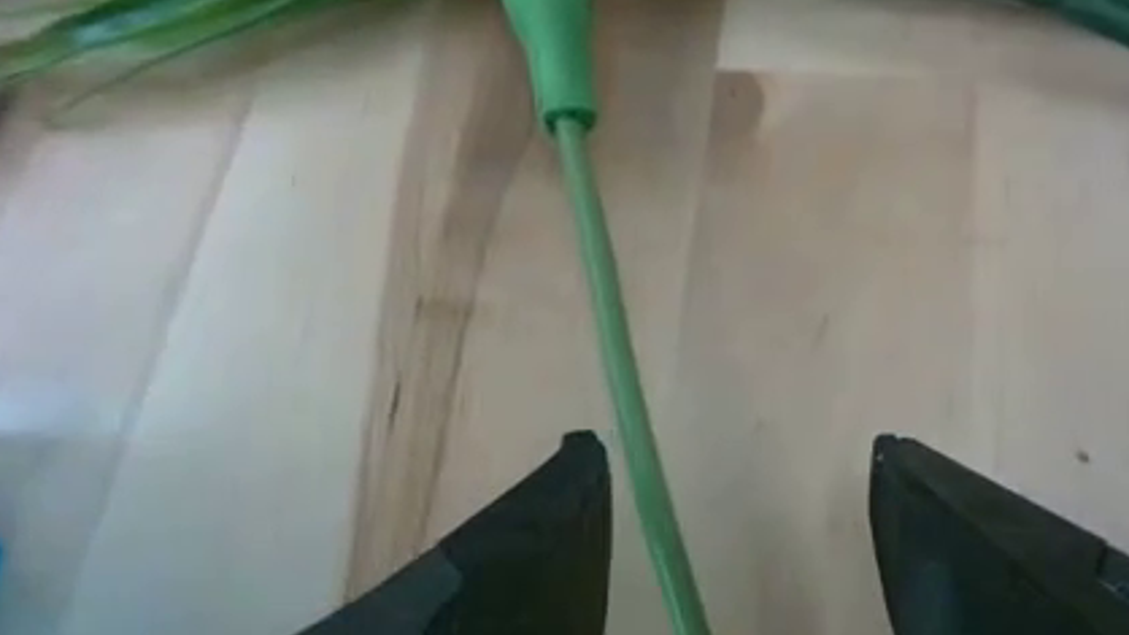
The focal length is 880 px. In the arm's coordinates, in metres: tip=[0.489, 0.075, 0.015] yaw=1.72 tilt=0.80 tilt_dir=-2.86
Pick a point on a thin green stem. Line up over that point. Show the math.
Thin green stem: pixel (619, 406)
Where the gripper would land: (751, 500)
Gap right in the picture ≈ -0.018 m
Gap up in the picture ≈ 0.013 m
Picture right, in the arm's axes = (cos(yaw), sin(yaw)) = (cos(1.72), sin(1.72)) = (-0.149, 0.989)
Picture up, in the arm's axes = (-sin(yaw), cos(yaw)) = (-0.989, -0.149)
Move = gap right × picture right + gap up × picture up = -0.018 × (-0.149, 0.989) + 0.013 × (-0.989, -0.149) = (-0.010, -0.020) m
Target = tip + move = (0.489, 0.075) + (-0.010, -0.020) = (0.479, 0.055) m
Length of the move = √((-0.010)² + (-0.020)²) = 0.022 m
Lined up before moving (within 0.02 m)? 0.022 ≥ 0.02, so no
